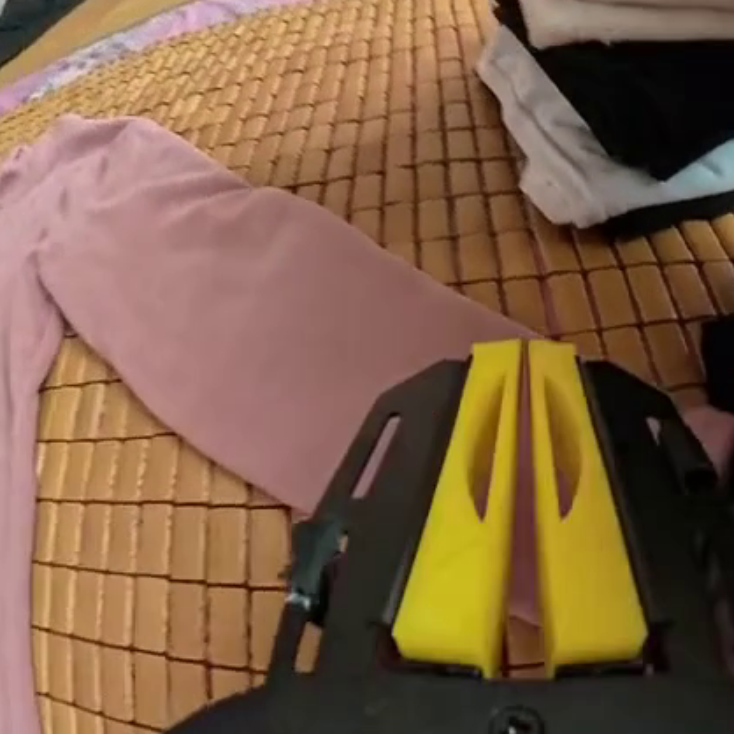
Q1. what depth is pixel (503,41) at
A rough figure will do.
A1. ~12 in

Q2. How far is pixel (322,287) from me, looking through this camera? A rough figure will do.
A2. ~11 in

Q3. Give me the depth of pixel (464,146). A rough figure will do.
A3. ~13 in

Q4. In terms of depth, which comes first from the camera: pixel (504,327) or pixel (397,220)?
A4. Pixel (504,327)

